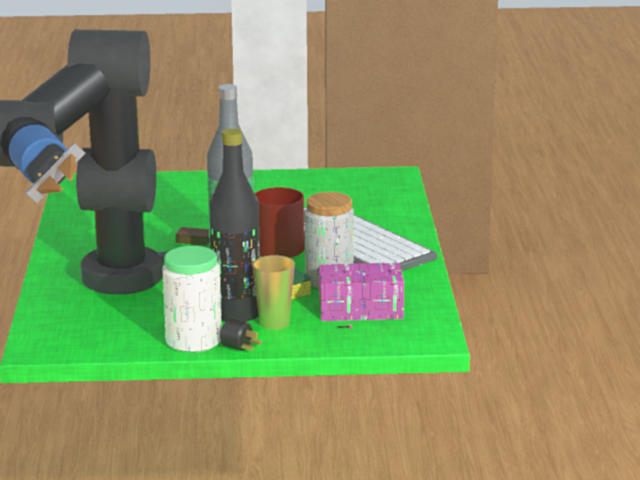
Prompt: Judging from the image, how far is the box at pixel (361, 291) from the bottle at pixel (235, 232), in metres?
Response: 0.22

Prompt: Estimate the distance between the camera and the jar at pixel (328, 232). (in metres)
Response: 2.75

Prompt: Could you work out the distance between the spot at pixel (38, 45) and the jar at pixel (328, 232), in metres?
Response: 4.27

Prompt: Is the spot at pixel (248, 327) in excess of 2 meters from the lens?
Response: Yes.

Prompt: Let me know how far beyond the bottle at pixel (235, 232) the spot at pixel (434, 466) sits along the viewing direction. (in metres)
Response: 1.17

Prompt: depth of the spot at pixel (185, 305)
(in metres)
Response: 2.56

